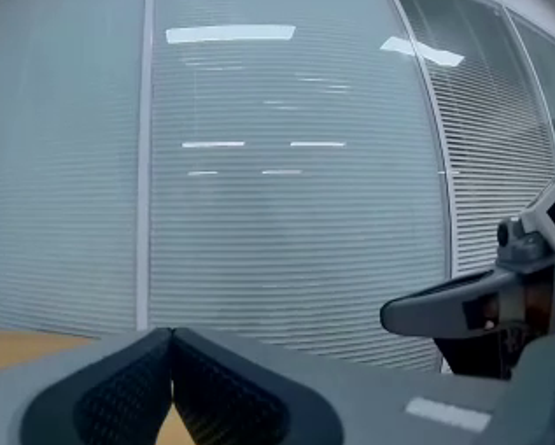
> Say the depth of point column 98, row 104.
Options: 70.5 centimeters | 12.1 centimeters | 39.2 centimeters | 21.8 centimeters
70.5 centimeters
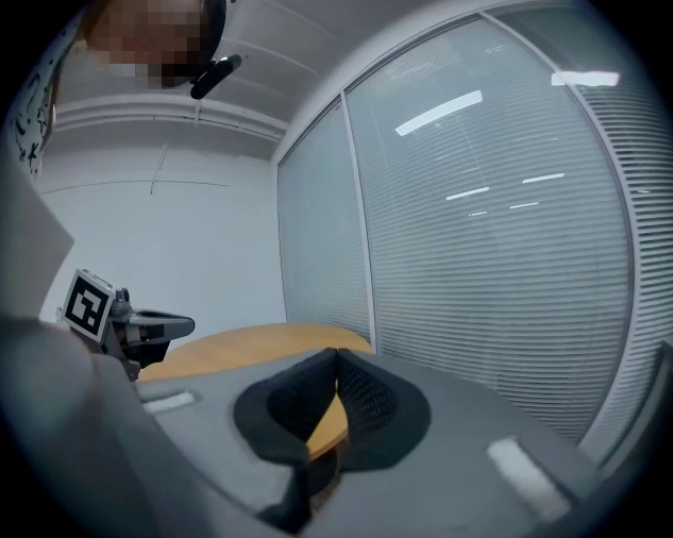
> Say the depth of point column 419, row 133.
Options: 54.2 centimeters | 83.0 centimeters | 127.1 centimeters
54.2 centimeters
